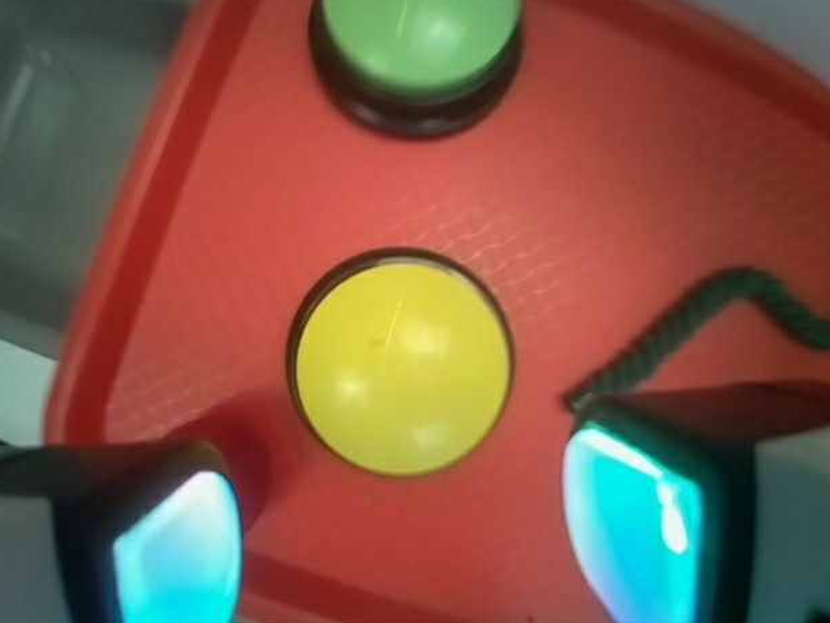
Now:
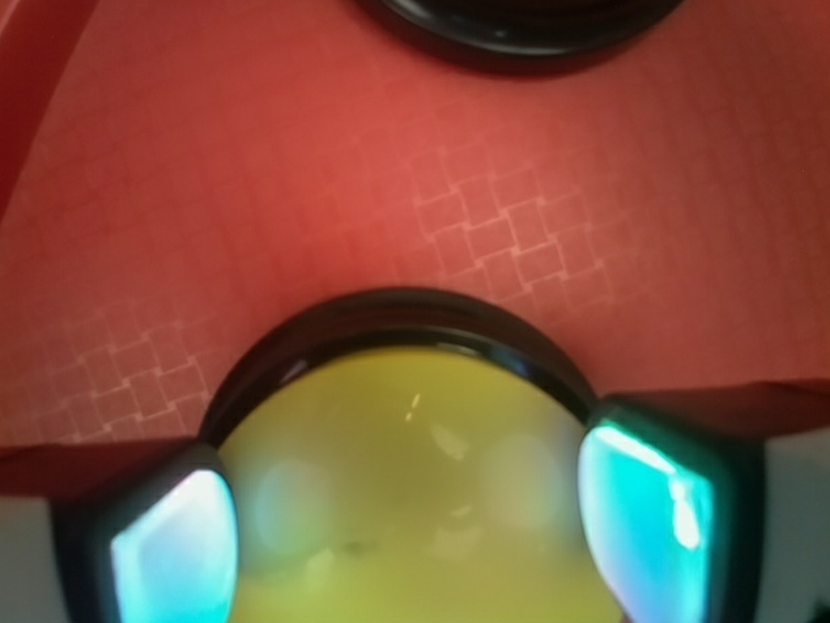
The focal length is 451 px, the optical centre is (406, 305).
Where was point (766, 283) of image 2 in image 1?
[584, 228]
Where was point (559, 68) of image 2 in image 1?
[450, 133]
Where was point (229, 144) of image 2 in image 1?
[288, 191]
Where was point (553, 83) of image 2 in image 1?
[449, 141]
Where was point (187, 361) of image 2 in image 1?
[275, 305]
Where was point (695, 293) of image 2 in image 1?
[542, 238]
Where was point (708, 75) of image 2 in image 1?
[533, 123]
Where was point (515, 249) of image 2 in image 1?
[440, 227]
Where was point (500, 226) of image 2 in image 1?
[431, 216]
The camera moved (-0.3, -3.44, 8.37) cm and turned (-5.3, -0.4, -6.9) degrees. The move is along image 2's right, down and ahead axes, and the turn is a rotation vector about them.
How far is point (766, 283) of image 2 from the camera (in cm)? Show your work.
Same point in image 1: (584, 228)
Lens distortion: too large to triangulate
Estimated depth ≈ 9.7 cm
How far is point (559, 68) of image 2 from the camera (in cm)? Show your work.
Same point in image 1: (450, 133)
Lens distortion: small
With the camera's turn undone = (450, 133) rotated by (5.3, 0.4, 6.9) degrees = (479, 90)
Parallax in x = 479 - 559 = -80 px
Pixels from centre = 479 - 406 = 73 px
Depth = (focal length * move right - pixels from centre * move ahead) / parallax = (451 * (-0.3) - 73 * 8.37) / (-80) = (-135.3 - 611.01) / (-80) = -746.31 / (-80) = 9.3 cm
